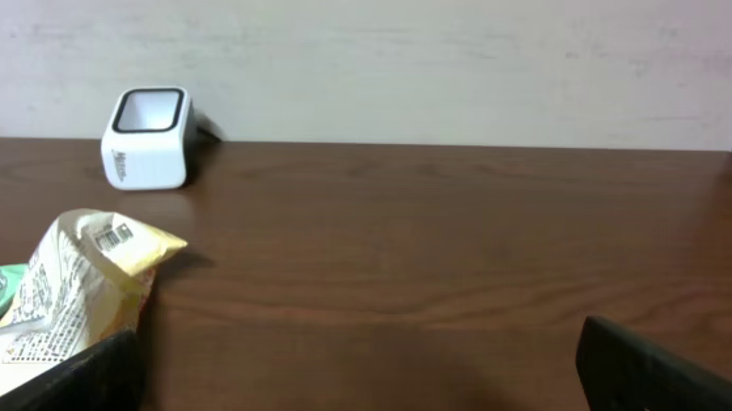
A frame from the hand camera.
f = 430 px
From the camera's view, if the gripper moved a little rightward, would the space between it and the printed barcode get larger or smaller?
Answer: Larger
Which word, left or right, makes 'the printed barcode is not to the ___ of the gripper' true from the camera's view?
Answer: Right
